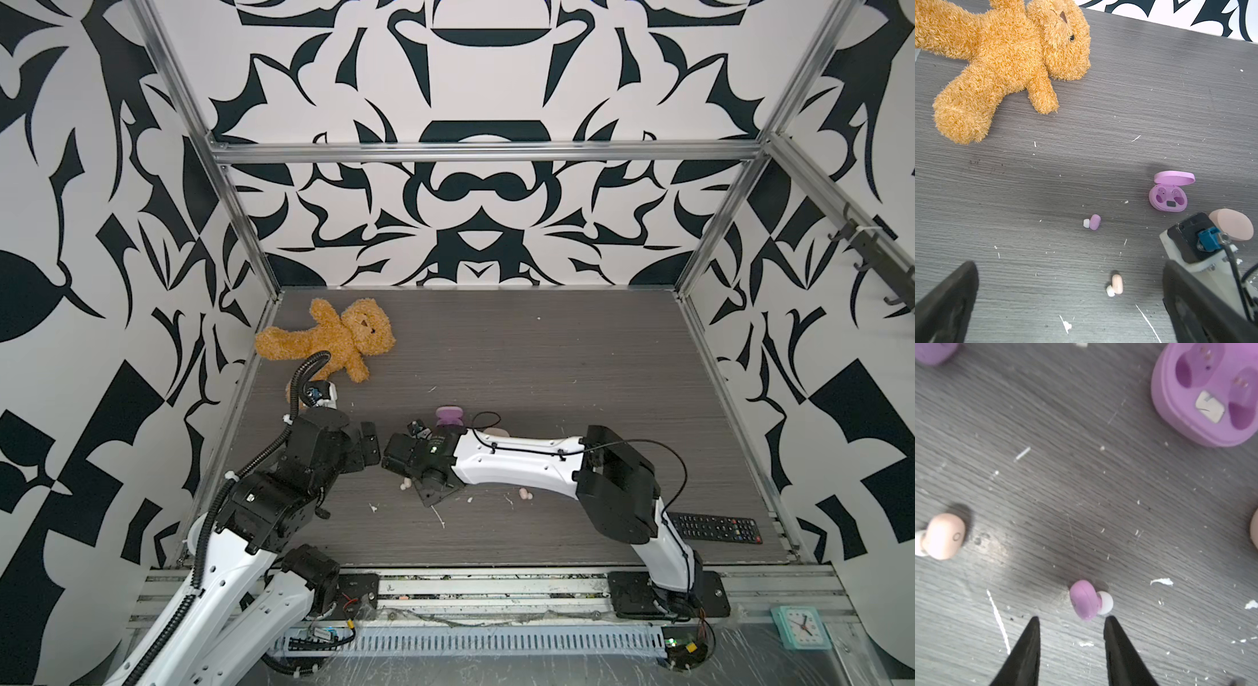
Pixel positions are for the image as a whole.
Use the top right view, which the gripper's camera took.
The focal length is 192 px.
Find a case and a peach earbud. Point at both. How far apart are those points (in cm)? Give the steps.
Case: pixel (1169, 193), depth ≈ 31.1 cm
Peach earbud: pixel (1116, 284), depth ≈ 25.9 cm
Offset in the image plane ≈ 14.7 cm
Depth offset = 31.1 - 25.9 = 5.2 cm
Total distance = sqrt(offset in the image plane^2 + depth offset^2) = sqrt(14.7^2 + 5.2^2) = 15.6 cm
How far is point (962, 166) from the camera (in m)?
0.30
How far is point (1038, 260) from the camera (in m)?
0.27
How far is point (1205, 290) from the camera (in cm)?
7.1
